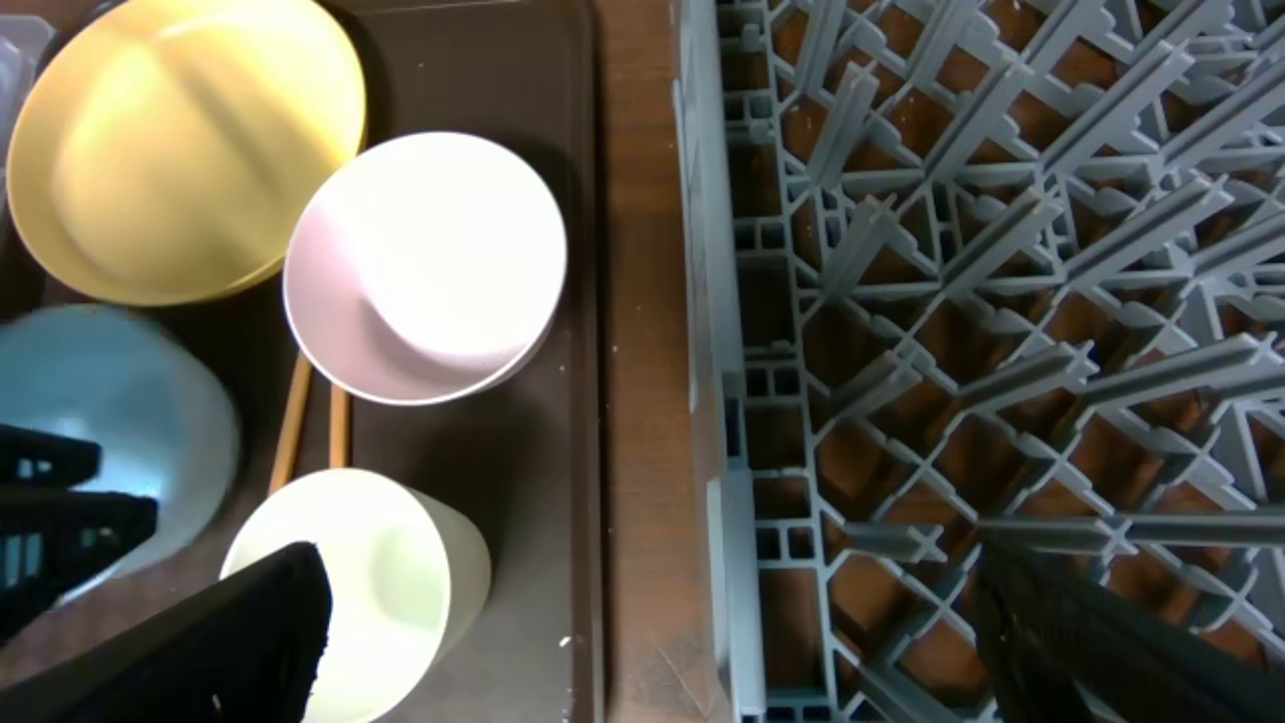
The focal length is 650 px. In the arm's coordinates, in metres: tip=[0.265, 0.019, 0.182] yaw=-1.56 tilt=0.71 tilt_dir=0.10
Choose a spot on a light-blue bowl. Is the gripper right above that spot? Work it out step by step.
Light-blue bowl: at (101, 420)
Where the gripper would land: (669, 564)
Offset right in the image: about -0.228 m
Offset up in the image: about 0.053 m
Image right, in the arm's axes = (cos(yaw), sin(yaw)) = (cos(-1.56), sin(-1.56)) = (0.011, -1.000)
Image up, in the arm's axes = (-sin(yaw), cos(yaw)) = (1.000, 0.011)
Move = offset right * image right + offset up * image up = -0.228 * (0.011, -1.000) + 0.053 * (1.000, 0.011) = (0.050, 0.229) m
Goal = tip + move = (0.265, 0.019) + (0.050, 0.229) = (0.315, 0.248) m
Length of the move = sqrt(0.050^2 + 0.229^2) = 0.234 m
Lined up (within 0.02 m)? 0.234 >= 0.02, so no
